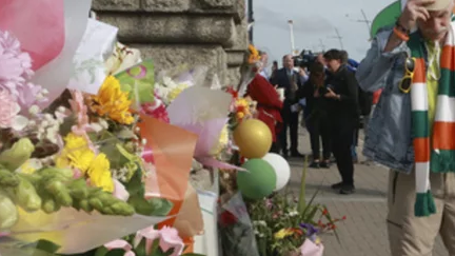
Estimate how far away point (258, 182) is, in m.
4.57
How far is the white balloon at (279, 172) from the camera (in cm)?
485.9
